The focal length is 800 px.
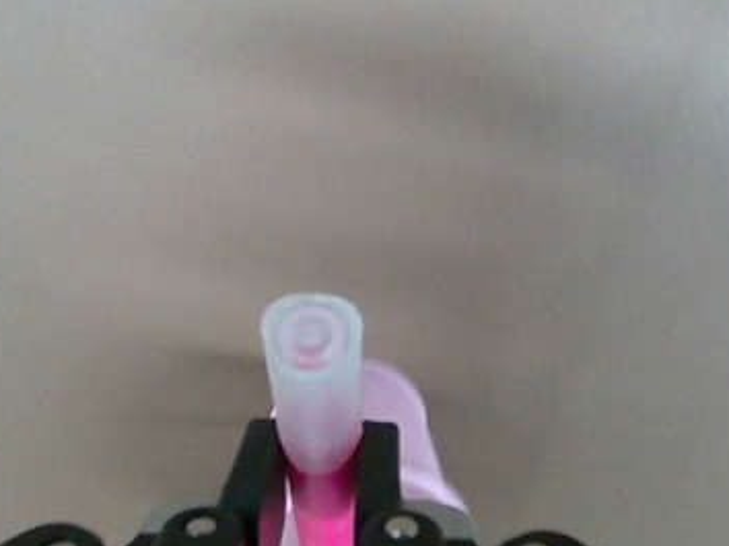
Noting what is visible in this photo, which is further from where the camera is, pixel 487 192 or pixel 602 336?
pixel 602 336

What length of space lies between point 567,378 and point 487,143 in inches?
5.39

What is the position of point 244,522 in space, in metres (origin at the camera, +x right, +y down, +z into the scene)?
(-0.019, 0.039, 0.129)

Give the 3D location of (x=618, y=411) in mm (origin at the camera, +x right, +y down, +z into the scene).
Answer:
(138, 74, 440)

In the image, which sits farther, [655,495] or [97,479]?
[655,495]

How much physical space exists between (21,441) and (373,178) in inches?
8.74

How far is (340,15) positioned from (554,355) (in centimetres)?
20.6

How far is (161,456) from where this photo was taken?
421mm

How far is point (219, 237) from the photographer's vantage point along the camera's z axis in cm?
38.2

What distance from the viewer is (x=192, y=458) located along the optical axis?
42.3 centimetres

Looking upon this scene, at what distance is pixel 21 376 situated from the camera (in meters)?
0.397

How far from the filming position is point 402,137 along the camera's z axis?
372mm

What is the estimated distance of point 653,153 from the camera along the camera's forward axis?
1.273 ft

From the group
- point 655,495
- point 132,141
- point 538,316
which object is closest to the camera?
point 132,141

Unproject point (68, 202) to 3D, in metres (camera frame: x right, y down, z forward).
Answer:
(-0.137, -0.033, 0.368)

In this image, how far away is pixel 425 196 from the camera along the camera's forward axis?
38.4 centimetres

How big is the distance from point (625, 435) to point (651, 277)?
93mm

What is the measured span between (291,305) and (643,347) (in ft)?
1.121

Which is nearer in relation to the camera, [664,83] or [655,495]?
[664,83]

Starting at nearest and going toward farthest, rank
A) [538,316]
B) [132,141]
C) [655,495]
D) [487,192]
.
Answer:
[132,141] < [487,192] < [538,316] < [655,495]

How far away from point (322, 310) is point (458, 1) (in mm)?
265

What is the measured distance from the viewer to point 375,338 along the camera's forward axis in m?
0.409

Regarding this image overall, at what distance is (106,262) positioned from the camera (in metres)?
0.380
